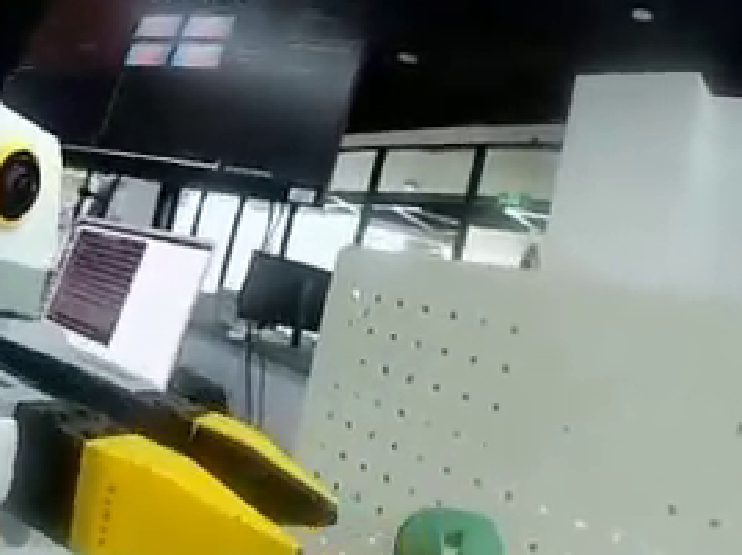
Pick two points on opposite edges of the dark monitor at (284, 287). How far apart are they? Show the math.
Actual size ≈ 32.1 cm
Opposite edges: (275, 326), (291, 262)
Size in pixels = √((291 − 275)² + (326 − 262)²) = 66 px
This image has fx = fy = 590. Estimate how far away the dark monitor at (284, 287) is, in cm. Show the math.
Distance = focal length × actual size / size in pixels = 590 × 32.1 / 66 = 287.0 cm
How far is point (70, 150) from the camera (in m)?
0.671
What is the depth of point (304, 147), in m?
0.624
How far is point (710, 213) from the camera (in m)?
2.599
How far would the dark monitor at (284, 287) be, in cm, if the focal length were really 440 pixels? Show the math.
Distance = focal length × actual size / size in pixels = 440 × 32.1 / 66 = 214.0 cm
